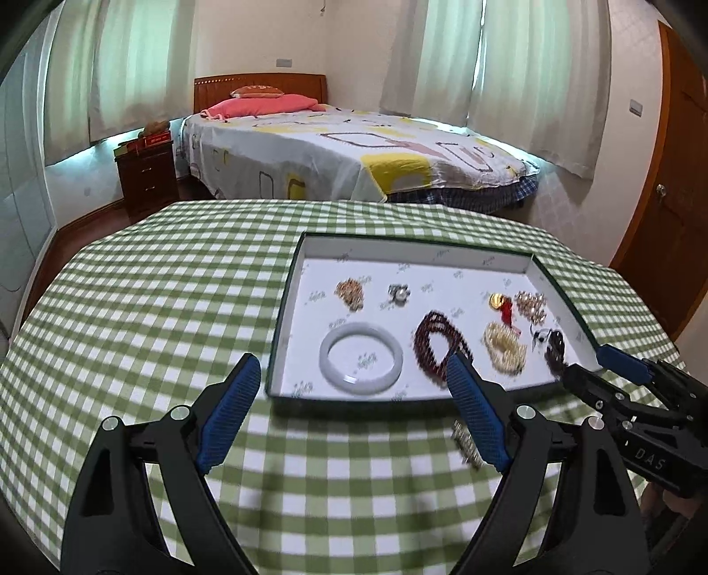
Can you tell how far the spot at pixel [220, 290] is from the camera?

Around 27.2 cm

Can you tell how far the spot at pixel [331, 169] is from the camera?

Around 56.1 cm

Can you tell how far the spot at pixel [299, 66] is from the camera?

Around 199.2 cm

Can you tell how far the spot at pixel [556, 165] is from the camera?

Around 116.3 cm

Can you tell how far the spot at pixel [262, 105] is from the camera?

Around 158.8 cm

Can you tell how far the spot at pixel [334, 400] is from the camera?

Around 15.5 cm

